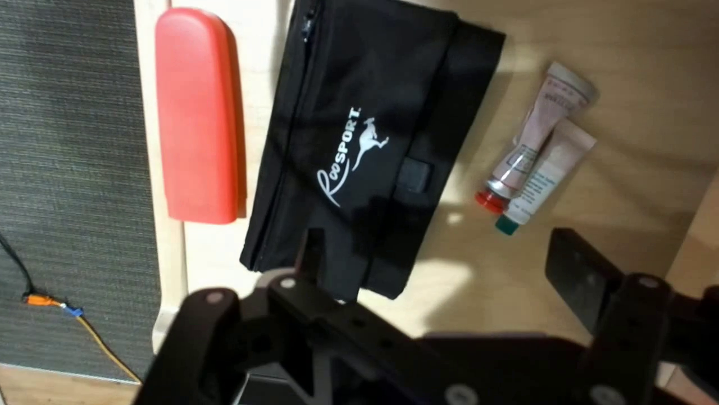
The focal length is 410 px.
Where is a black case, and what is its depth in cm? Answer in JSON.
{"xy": [390, 65], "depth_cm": 20.2}
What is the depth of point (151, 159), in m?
0.25
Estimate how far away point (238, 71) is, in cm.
22.4
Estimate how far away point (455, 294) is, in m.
0.27
